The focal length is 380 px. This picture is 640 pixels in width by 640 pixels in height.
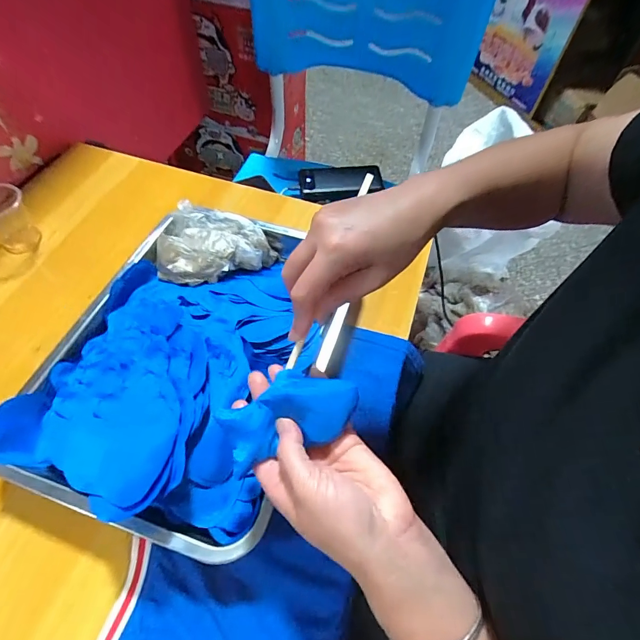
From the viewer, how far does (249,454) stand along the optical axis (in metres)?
0.260

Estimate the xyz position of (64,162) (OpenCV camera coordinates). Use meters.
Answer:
(-0.454, -0.280, 0.671)

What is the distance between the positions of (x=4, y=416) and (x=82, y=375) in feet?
0.233

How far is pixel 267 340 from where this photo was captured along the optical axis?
1.335ft

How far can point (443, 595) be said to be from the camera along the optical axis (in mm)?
214

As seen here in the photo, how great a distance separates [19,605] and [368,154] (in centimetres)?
201.2

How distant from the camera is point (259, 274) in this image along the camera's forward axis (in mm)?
483

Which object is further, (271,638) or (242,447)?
(271,638)

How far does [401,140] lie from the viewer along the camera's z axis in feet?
7.416

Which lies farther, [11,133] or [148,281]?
[11,133]

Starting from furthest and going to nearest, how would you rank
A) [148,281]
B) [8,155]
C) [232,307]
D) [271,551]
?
[8,155], [148,281], [232,307], [271,551]

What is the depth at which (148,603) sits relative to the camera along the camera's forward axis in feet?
0.994

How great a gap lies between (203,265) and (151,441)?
8.96 inches

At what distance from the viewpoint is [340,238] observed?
0.244 metres

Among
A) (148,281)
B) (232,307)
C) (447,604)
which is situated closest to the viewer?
(447,604)

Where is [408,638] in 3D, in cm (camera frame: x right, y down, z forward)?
(4.9, 17.7, 20.9)

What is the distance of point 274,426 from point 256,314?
7.26 inches

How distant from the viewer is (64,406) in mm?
351

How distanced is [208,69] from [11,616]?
4.423 ft

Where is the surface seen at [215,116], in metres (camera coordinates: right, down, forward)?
(-0.344, -0.667, 1.236)

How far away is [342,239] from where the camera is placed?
0.243 meters

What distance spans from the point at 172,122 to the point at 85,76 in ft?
0.951

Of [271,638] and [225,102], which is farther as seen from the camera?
[225,102]
